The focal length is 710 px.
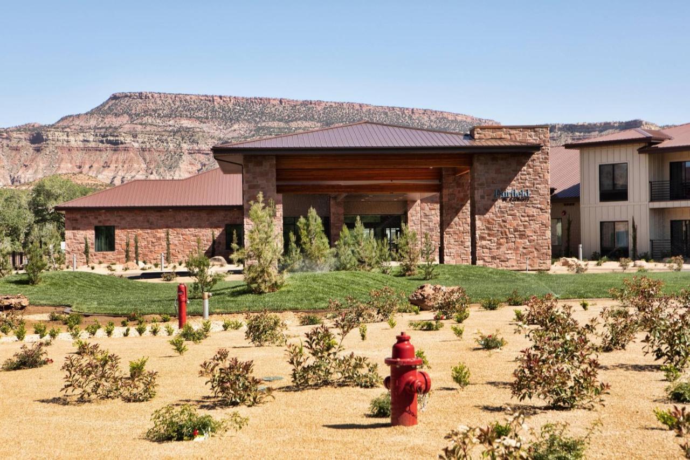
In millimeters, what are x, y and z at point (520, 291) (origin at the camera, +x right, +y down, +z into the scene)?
(4309, 1509, 17359)

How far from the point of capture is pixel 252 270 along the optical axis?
1767 cm

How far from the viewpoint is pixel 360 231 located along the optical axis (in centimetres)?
2617

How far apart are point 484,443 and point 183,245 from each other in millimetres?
34928

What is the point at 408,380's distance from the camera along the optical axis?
5.79 m

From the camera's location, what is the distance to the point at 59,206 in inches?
1471

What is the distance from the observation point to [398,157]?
24203mm

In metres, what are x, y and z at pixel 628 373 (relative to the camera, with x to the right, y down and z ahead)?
(3.15, 1.59, 7.85)

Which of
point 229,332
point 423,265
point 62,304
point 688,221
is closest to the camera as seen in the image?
point 229,332

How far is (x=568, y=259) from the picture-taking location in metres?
30.5

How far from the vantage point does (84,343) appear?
390 inches

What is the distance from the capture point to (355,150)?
2344 cm

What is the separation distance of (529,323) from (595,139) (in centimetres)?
2870

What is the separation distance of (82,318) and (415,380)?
38.7 ft

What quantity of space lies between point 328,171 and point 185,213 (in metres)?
12.5

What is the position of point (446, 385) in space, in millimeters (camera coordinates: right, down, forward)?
(1090, 1666, 7586)

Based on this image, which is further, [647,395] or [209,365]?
[209,365]

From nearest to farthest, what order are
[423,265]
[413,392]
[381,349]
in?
[413,392] → [381,349] → [423,265]

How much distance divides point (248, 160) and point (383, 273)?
227 inches

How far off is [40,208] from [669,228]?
148 feet

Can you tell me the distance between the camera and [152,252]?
1494 inches

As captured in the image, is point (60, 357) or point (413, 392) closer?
point (413, 392)

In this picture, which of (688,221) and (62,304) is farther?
(688,221)
